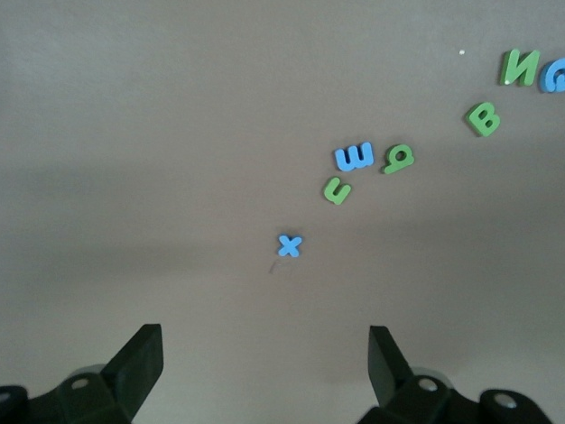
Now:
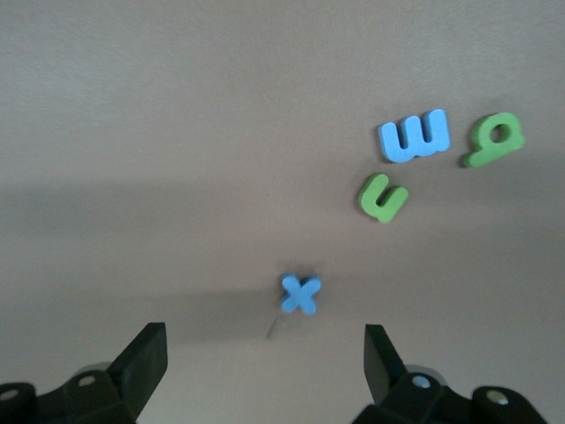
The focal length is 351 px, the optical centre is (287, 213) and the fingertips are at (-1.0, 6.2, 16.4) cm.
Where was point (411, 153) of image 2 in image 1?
[352, 166]
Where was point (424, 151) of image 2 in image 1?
[359, 165]
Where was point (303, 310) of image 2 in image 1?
[291, 255]
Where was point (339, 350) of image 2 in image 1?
[313, 279]
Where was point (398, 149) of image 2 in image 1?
[345, 164]
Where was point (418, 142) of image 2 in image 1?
[356, 160]
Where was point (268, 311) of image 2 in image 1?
[269, 256]
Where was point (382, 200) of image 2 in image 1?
[336, 192]
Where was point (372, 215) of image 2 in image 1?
[330, 200]
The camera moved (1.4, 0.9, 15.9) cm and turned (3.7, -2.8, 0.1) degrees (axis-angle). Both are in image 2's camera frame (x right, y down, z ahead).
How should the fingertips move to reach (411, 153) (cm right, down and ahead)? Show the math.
Match in image 1: (352, 166)
Lens distortion: small
Corrected for the turn = (352, 166) rotated by (-3.7, 2.8, -0.1) degrees = (369, 188)
Disparity in x = 369 - 411 = -42 px
Pixels from centre = 369 - 287 = 82 px
Depth = (focal length × move right - pixels from centre × move ahead) / disparity = (351 × 1.4 - 82 × 15.9) / (-42) = (491.4 - 1303.8) / (-42) = -812.4 / (-42) = 19.3 cm
Right of the camera = (x - centre x) × depth / focal length = (411 - 287) × 19.3 / 351 = 6.8 cm
Down from the camera = (y - centre y) × depth / focal length = (153 - 213) × 19.3 / 351 = -3.3 cm
Offset = (right, down, depth) - fingertips = (6.8, -3.3, 19.3) - (-1.0, 6.2, 16.4) = (7.8, -9.5, 2.9) cm
Would closing now pinch that exact spot? no
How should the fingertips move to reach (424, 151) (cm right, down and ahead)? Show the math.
Match in image 1: (359, 165)
Lens distortion: small
Corrected for the turn = (359, 165) rotated by (-3.7, 2.8, -0.1) degrees = (376, 187)
Disparity in x = 376 - 424 = -48 px
Pixels from centre = 376 - 287 = 89 px
Depth = (focal length × move right - pixels from centre × move ahead) / disparity = (351 × 1.4 - 89 × 15.9) / (-48) = (491.4 - 1415.1) / (-48) = -923.7 / (-48) = 19.2 cm
Right of the camera = (x - centre x) × depth / focal length = (424 - 287) × 19.2 / 351 = 7.5 cm
Down from the camera = (y - centre y) × depth / focal length = (151 - 213) × 19.2 / 351 = -3.4 cm
Offset = (right, down, depth) - fingertips = (7.5, -3.4, 19.2) - (-1.0, 6.2, 16.4) = (8.5, -9.6, 2.8) cm
Would closing now pinch that exact spot? no
